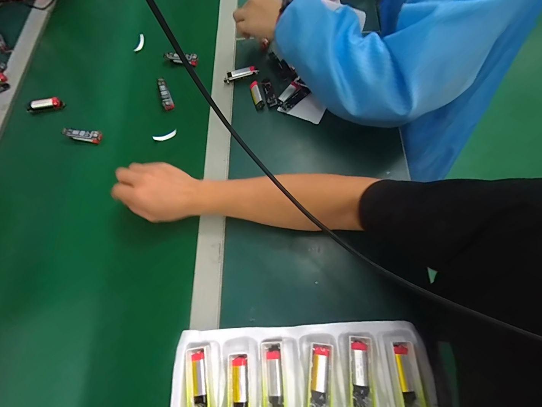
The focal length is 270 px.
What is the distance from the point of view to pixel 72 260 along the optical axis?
23.80 inches

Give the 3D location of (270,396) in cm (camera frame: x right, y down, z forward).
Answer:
(-0.1, 23.4, 32.6)

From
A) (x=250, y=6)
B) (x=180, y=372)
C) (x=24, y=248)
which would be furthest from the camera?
(x=24, y=248)

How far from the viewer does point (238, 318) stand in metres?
0.373

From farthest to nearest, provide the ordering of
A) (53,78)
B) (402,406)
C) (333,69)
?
(53,78)
(333,69)
(402,406)

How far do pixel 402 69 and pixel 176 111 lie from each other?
38.6cm

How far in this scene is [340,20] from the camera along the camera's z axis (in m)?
0.364

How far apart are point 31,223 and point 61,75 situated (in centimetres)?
52.9

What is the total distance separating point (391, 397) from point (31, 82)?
44.91 inches

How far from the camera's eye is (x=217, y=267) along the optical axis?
404 millimetres

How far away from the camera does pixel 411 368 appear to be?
1.063ft

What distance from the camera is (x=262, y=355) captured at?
0.343 m

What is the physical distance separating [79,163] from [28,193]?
4.31 inches

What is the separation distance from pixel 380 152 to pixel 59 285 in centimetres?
71.3

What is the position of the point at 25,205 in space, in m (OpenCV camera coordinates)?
(-0.501, 0.004, 0.546)

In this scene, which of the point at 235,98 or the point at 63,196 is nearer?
the point at 235,98

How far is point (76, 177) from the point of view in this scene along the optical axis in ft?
1.991

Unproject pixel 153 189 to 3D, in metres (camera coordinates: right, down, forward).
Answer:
(-0.166, -0.019, 0.378)

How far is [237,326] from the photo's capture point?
36.8cm

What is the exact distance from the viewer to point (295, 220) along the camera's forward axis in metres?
0.385

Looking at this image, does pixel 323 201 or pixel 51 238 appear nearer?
pixel 323 201

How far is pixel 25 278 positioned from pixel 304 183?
600mm

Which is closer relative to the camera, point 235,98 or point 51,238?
point 235,98
